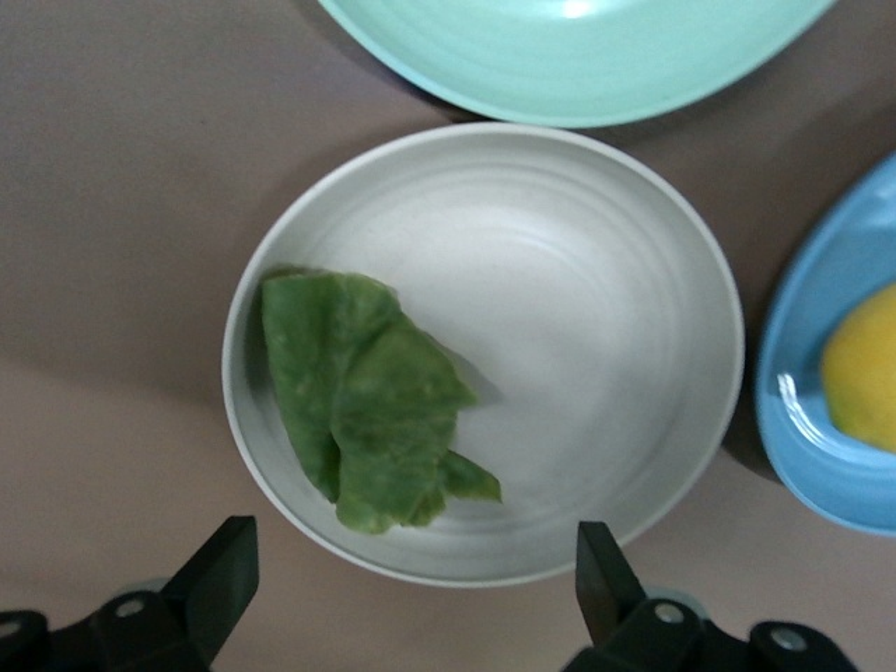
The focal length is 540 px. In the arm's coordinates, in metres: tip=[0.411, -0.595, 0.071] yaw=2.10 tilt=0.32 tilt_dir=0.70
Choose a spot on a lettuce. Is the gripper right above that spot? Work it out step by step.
Lettuce: at (367, 403)
Going straight down, the gripper lands at: (417, 450)
Error right in the image ~ -0.017 m
Error up in the image ~ 0.024 m
Image right, in the arm's axes = (cos(yaw), sin(yaw)) = (cos(2.10), sin(2.10)) = (-0.505, 0.863)
Image up, in the arm's axes = (-sin(yaw), cos(yaw)) = (-0.863, -0.505)
Move = error right * image right + error up * image up = -0.017 * (-0.505, 0.863) + 0.024 * (-0.863, -0.505) = (-0.012, -0.027) m
New position = tip + move = (0.411, -0.595) + (-0.012, -0.027) = (0.399, -0.622) m
Length of the move = sqrt((-0.012)**2 + (-0.027)**2) = 0.030 m
Lined up (within 0.02 m)? 0.030 >= 0.02, so no
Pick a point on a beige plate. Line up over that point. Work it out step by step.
Beige plate: at (602, 350)
Going straight down, the gripper lands at: (417, 450)
Error right in the image ~ 0.078 m
Error up in the image ~ 0.030 m
Image right, in the arm's axes = (cos(yaw), sin(yaw)) = (cos(2.10), sin(2.10)) = (-0.505, 0.863)
Image up, in the arm's axes = (-sin(yaw), cos(yaw)) = (-0.863, -0.505)
Move = error right * image right + error up * image up = 0.078 * (-0.505, 0.863) + 0.030 * (-0.863, -0.505) = (-0.065, 0.052) m
New position = tip + move = (0.411, -0.595) + (-0.065, 0.052) = (0.346, -0.543) m
Length of the move = sqrt((-0.065)**2 + 0.052**2) = 0.083 m
Lined up to begin with (within 0.02 m)? 0.083 >= 0.02, so no
